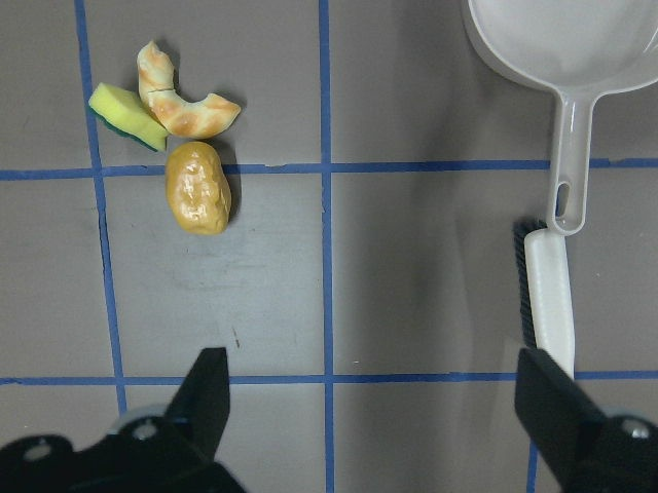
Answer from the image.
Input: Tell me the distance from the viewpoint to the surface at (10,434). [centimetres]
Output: Roughly 53.2 centimetres.
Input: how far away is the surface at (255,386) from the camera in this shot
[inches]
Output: 20.7 inches or so.
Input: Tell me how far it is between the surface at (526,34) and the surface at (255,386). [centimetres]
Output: 46.0 centimetres or so.
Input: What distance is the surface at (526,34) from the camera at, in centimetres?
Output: Roughly 46.8 centimetres from the viewpoint.
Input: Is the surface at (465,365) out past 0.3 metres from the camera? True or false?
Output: True.
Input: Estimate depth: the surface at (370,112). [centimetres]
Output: Roughly 48.1 centimetres from the viewpoint.
